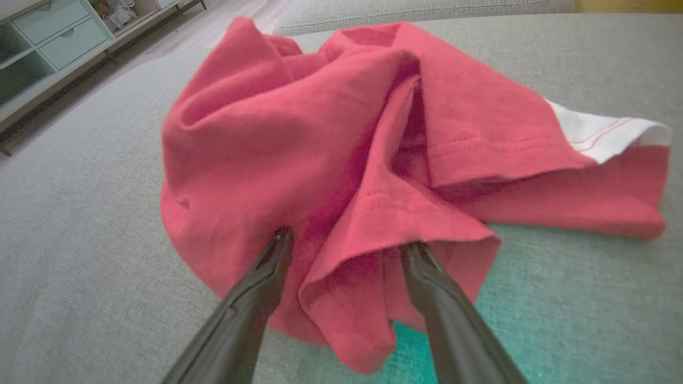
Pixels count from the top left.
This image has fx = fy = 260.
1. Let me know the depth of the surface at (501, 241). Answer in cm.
12.1 cm
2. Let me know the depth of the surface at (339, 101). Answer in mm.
97 mm
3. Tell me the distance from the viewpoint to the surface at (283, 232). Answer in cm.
10.1 cm
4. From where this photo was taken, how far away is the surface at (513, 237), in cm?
12.1 cm
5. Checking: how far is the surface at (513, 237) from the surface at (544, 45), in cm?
19.1 cm
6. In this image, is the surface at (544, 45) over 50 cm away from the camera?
nope
